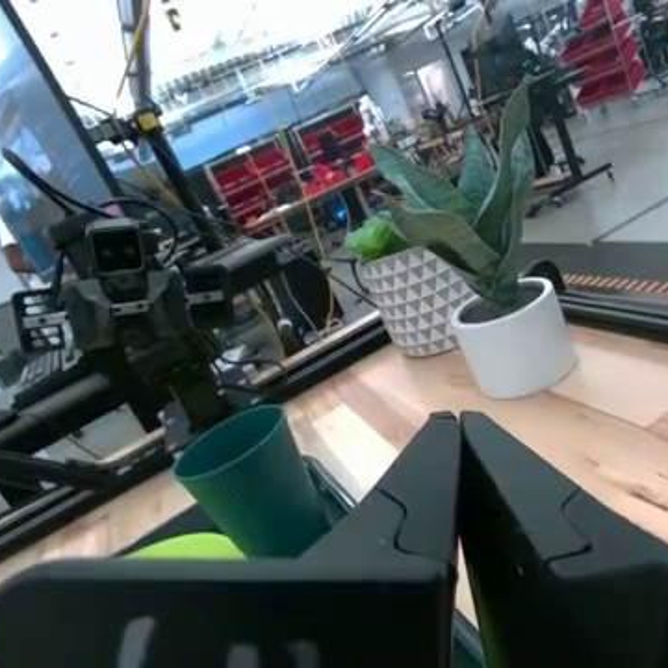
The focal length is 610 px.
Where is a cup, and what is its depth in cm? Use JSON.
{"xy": [240, 472], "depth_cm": 34.8}
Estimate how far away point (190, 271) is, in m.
0.587
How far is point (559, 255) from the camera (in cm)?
329.6
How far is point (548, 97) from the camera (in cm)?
449.1
